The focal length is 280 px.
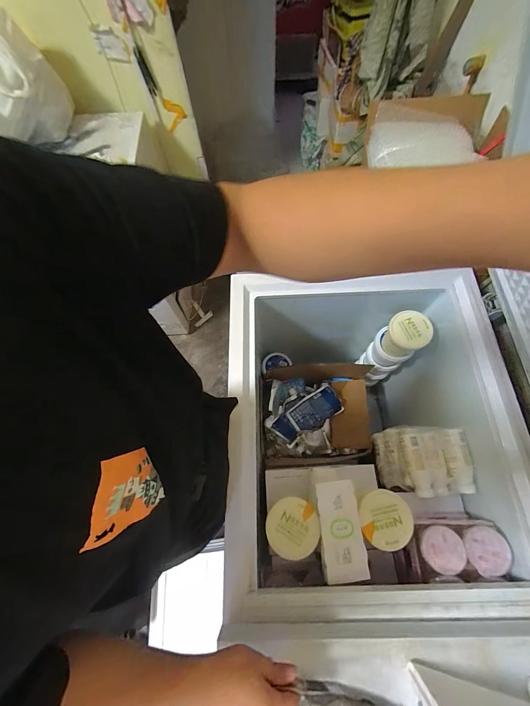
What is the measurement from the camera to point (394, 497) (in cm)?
62.9

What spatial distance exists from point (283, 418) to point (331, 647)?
0.586 meters

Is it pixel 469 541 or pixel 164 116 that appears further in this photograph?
pixel 164 116

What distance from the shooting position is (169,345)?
0.288 meters

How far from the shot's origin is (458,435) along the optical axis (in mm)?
705

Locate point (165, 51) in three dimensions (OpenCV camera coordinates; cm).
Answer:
(-34.9, -105.6, 97.6)

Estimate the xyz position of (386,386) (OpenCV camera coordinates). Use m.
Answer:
(0.561, 0.154, 1.286)

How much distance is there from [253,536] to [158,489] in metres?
0.415

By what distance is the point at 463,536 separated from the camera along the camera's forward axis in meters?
0.608

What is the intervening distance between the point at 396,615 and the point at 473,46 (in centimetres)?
152.6

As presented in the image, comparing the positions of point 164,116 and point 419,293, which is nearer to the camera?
point 419,293

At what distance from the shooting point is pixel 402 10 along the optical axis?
2.860 feet

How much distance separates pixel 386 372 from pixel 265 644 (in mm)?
888

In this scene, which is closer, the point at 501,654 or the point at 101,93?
the point at 501,654

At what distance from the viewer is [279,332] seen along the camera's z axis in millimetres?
1018

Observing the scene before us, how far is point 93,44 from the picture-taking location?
3.129 ft

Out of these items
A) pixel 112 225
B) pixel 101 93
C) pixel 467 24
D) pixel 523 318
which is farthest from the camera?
pixel 101 93

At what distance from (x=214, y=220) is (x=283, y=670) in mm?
574

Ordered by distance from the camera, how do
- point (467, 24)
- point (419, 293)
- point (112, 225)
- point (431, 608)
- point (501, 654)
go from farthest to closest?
1. point (467, 24)
2. point (419, 293)
3. point (431, 608)
4. point (501, 654)
5. point (112, 225)

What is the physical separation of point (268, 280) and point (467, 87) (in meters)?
0.862

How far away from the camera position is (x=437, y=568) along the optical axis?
58.8 centimetres

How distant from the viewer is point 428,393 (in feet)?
3.846

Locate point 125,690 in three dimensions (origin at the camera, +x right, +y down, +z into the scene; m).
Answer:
(-0.162, 0.392, 0.324)
